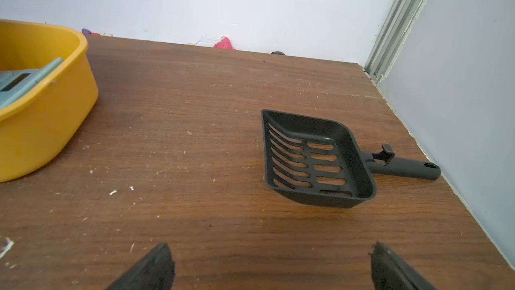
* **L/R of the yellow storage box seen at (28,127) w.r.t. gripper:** left
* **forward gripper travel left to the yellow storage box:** 0.087m
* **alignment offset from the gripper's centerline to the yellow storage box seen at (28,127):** left: 0.193m, then up: 0.024m
